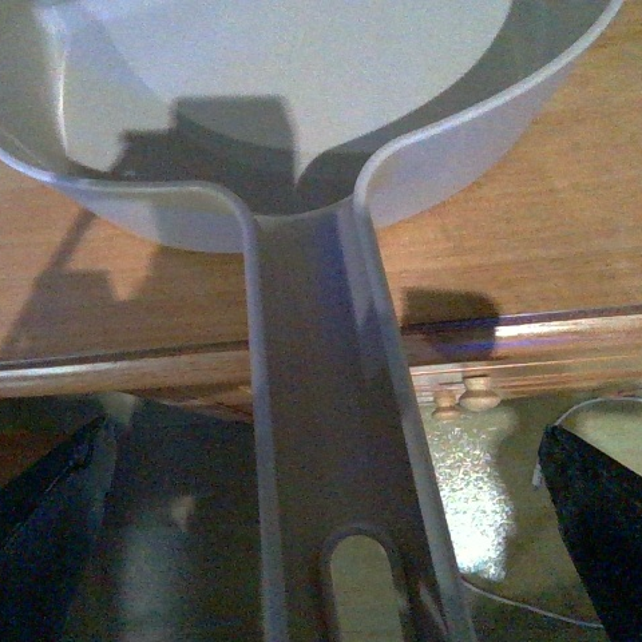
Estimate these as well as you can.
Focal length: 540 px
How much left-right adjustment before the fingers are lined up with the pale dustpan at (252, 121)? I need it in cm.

2 cm to the left.

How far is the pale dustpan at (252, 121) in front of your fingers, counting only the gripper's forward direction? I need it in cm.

Roughly 15 cm.

